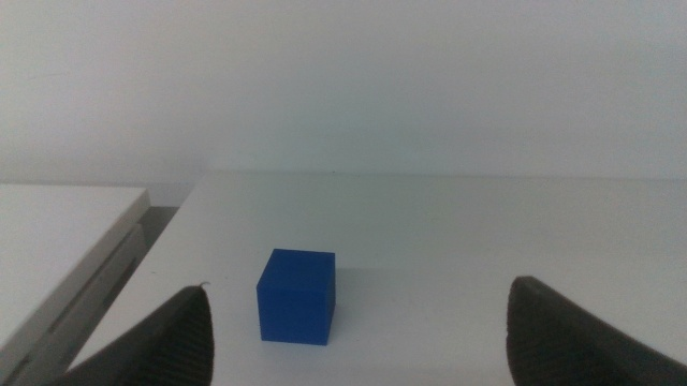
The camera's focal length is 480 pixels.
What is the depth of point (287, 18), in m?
0.564
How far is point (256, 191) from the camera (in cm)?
60.1
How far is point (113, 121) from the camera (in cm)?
62.9
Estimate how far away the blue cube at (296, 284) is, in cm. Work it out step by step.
Actual size ≈ 6.9 cm
Opposite edges: (292, 342), (299, 250)
Size in pixels = √((299 - 292)² + (342 - 250)²) = 92 px
Depth = focal length × actual size / size in pixels = 480 × 6.9 / 92 = 36.0 cm
